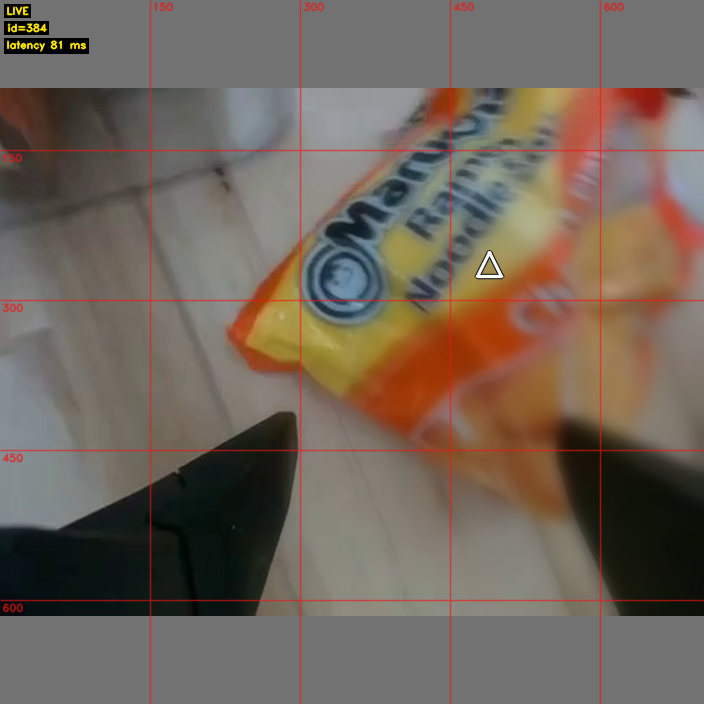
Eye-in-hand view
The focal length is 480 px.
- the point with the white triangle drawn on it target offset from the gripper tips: Right: 0.01m / up: 0.04m / forward: 0.02m
